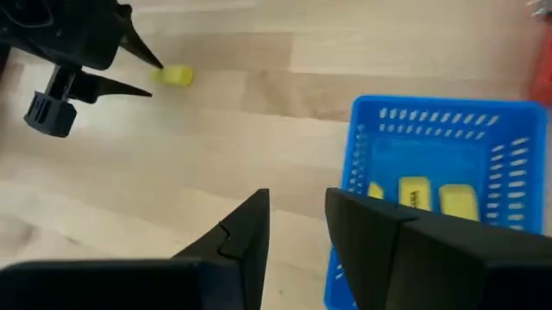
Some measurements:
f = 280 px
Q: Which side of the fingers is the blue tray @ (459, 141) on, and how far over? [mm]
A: Right 137 mm
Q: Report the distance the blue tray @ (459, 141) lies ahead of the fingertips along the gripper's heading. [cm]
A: 11.6 cm
